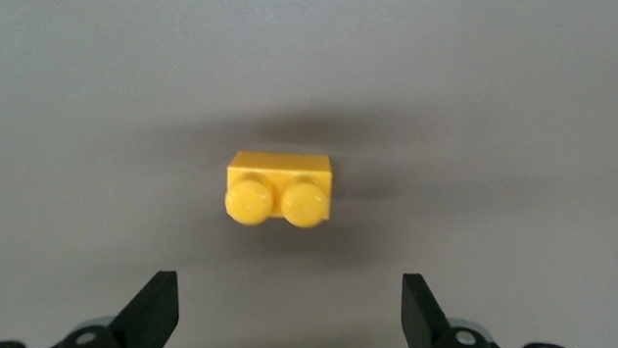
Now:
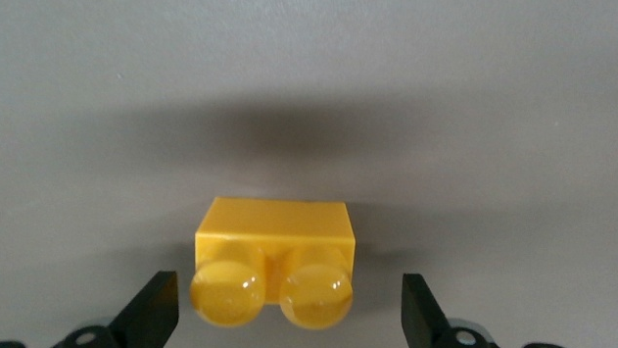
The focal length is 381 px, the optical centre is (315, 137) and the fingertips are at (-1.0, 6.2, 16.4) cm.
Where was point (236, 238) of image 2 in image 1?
[253, 171]
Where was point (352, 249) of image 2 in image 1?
[329, 179]
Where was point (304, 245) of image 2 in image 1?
[297, 175]
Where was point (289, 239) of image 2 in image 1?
[287, 172]
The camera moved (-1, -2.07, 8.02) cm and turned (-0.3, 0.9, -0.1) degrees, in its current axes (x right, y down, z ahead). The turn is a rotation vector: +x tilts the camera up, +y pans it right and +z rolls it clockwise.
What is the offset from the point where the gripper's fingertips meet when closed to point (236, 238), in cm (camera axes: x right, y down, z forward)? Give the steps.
Match in image 1: (253, 171)
Lens distortion: small
Corrected for the turn = (253, 171) rotated by (0.3, -0.9, 0.1) degrees = (247, 169)
Parallax in y = 169 - 238 = -69 px
Pixels from centre = 169 - 137 = 32 px
Depth = (focal length · move down - pixels from centre · move ahead) / parallax = (381 · (-2.07) - 32 · 8.02) / (-69) = (-788.67 - 256.64) / (-69) = -1045.31 / (-69) = 15.1 cm
Right of the camera = (x - centre x) · depth / focal length = (236 - 315) · 15.1 / 381 = -3.1 cm
Down from the camera = (y - centre y) · depth / focal length = (238 - 137) · 15.1 / 381 = 4.0 cm
Offset = (right, down, depth) - fingertips = (-3.1, 4.0, 15.1) - (-1.0, 6.2, 16.4) = (-2.1, -2.2, -1.3) cm
Is that point where the fingertips would close? no
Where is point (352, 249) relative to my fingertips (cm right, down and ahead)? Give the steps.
Match in image 1: (329, 179)
Lens distortion: small
Corrected for the turn = (329, 179) rotated by (0.3, -0.9, 0.1) degrees = (323, 177)
Parallax in y = 177 - 249 = -72 px
Pixels from centre = 177 - 137 = 40 px
Depth = (focal length · move down - pixels from centre · move ahead) / parallax = (381 · (-2.07) - 40 · 8.02) / (-72) = (-788.67 - 320.8) / (-72) = -1109.47 / (-72) = 15.4 cm
Right of the camera = (x - centre x) · depth / focal length = (352 - 315) · 15.4 / 381 = 1.5 cm
Down from the camera = (y - centre y) · depth / focal length = (249 - 137) · 15.4 / 381 = 4.5 cm
Offset = (right, down, depth) - fingertips = (1.5, 4.5, 15.4) - (-1.0, 6.2, 16.4) = (2.5, -1.7, -1.0) cm
Is that point where the fingertips would close? maybe
